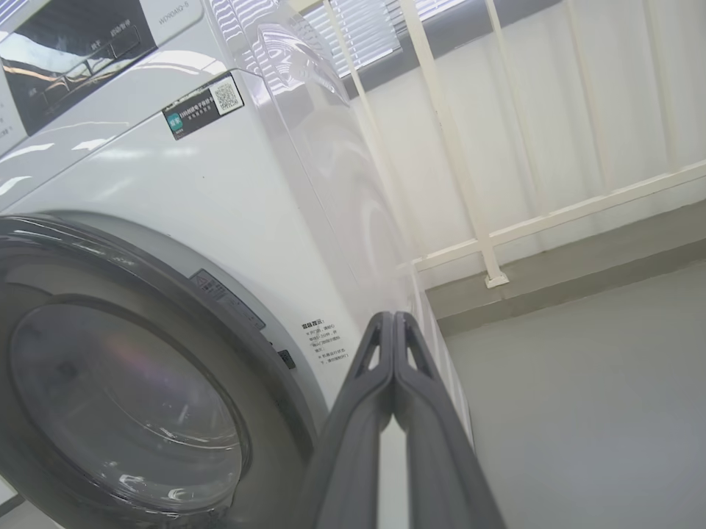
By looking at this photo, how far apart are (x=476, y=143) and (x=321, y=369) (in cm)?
88.0

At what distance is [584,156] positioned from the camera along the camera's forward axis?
95.4 cm

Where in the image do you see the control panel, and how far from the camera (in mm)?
(59,51), 282 mm

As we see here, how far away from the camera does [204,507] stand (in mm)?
437

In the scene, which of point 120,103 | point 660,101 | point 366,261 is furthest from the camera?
point 660,101

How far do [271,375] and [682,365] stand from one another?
795 millimetres

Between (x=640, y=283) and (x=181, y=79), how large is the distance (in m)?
1.112

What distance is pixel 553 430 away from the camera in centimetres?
64.8

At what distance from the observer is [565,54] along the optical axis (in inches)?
34.39

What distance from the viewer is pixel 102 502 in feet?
1.493

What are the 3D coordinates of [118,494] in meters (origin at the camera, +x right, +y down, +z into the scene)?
(-0.295, 0.288, 0.460)

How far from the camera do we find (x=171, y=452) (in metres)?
0.495

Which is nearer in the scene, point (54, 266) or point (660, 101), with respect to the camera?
point (54, 266)

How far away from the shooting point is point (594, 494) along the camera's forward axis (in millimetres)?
517

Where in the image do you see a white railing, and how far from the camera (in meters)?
(577, 210), 0.966 meters

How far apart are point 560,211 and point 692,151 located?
0.391m

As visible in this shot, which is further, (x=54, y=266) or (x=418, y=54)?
(x=418, y=54)

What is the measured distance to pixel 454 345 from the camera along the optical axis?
100.9 centimetres

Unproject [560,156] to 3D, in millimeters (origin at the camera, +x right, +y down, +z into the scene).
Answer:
(580, -305, 968)
